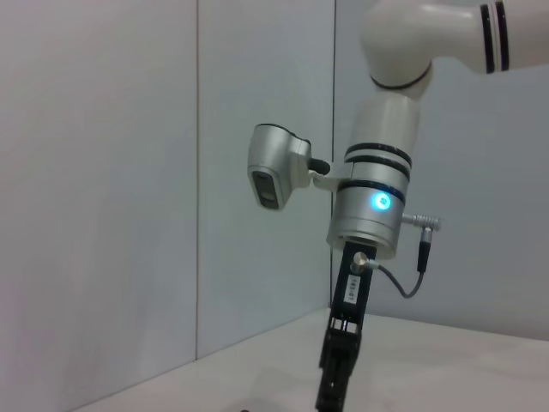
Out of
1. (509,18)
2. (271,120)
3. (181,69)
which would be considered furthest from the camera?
(271,120)

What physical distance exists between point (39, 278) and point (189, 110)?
273mm

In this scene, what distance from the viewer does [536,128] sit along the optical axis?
0.831 meters

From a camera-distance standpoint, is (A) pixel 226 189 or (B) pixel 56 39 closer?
(B) pixel 56 39

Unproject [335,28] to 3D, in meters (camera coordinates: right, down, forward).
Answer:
(0.128, -0.342, 0.998)

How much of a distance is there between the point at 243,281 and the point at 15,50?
434 mm

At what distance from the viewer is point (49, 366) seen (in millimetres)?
510

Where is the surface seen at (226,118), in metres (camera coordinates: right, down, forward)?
(-0.057, -0.125, 0.720)

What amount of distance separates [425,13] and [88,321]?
43.2 cm

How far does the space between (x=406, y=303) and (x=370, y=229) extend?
0.564m

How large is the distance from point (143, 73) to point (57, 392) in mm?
347

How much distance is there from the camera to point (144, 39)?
588mm

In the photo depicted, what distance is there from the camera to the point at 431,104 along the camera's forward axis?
91.4cm

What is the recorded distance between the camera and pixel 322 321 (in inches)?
35.61

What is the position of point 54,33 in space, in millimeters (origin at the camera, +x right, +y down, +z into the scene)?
(-200, -164, 494)

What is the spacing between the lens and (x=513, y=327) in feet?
2.786

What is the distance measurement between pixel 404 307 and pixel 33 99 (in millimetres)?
705

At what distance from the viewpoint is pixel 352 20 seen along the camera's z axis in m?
0.984

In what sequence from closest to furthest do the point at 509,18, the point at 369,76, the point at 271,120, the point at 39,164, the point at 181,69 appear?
the point at 509,18 → the point at 39,164 → the point at 181,69 → the point at 271,120 → the point at 369,76

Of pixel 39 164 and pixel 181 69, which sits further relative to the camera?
pixel 181 69

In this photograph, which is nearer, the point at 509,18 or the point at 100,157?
the point at 509,18

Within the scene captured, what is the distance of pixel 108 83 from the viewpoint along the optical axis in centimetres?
54.9

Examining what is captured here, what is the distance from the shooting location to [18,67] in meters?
0.466
